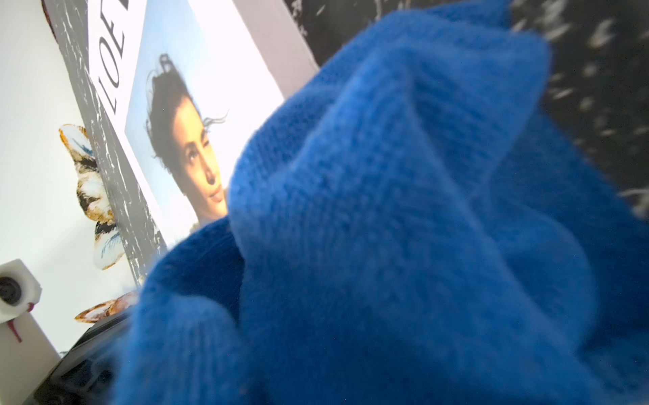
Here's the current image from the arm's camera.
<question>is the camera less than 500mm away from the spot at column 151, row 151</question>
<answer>yes</answer>
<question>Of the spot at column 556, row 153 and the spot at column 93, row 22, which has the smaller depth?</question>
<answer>the spot at column 556, row 153</answer>
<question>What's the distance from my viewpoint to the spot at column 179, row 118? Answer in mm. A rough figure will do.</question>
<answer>154mm</answer>
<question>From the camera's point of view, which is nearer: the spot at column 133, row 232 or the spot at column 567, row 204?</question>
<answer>the spot at column 567, row 204</answer>
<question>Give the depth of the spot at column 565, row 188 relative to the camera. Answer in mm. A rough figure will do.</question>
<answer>68mm</answer>
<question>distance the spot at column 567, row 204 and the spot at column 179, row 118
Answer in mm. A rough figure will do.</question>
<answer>197mm</answer>
